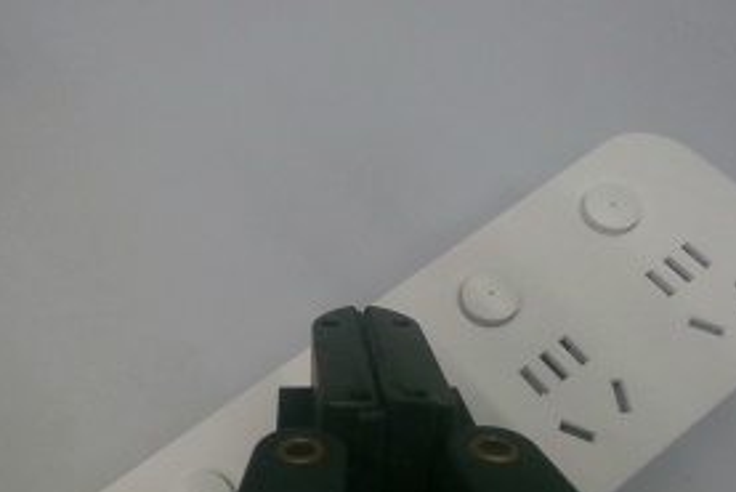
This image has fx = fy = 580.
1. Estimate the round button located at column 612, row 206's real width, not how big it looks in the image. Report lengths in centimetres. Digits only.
1.5
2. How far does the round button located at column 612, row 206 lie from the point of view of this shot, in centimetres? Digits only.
15.0
